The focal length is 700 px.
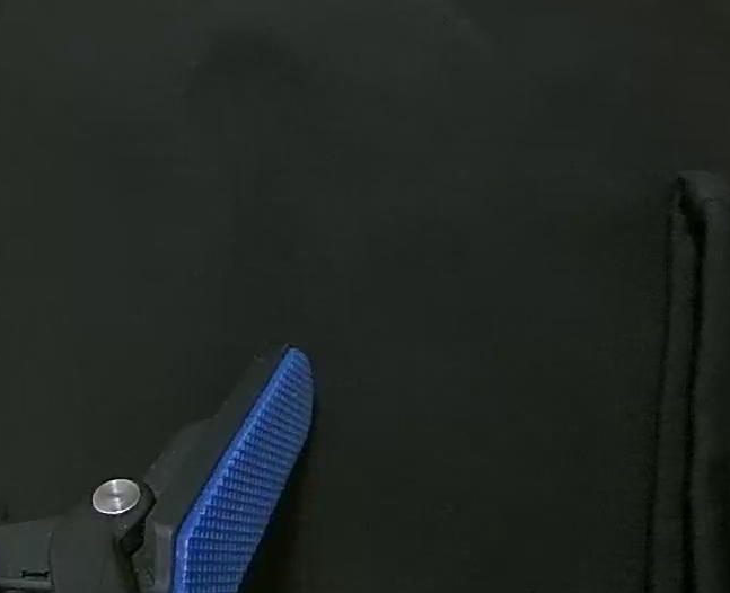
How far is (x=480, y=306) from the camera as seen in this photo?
15.0 centimetres

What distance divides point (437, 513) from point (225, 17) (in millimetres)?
121

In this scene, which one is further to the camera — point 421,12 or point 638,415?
point 421,12

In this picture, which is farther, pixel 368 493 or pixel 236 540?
pixel 368 493

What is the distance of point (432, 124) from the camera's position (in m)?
0.163

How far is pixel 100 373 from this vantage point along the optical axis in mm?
134

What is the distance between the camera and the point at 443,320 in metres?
0.149

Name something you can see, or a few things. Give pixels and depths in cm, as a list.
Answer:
- leg cuffs (723, 435): 13.8 cm

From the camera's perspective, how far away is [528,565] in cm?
13.3

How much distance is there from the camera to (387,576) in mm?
132

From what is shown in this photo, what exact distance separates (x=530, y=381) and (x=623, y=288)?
0.031m

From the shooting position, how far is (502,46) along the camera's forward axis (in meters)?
0.171

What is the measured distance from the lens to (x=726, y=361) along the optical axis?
0.470 ft

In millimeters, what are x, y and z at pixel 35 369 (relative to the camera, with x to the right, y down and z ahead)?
(-68, 17, 132)

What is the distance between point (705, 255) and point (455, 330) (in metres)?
0.062

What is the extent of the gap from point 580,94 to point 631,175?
26 millimetres

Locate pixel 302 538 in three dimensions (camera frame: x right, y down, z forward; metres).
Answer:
(-0.014, 0.048, 0.134)

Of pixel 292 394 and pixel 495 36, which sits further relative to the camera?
pixel 495 36
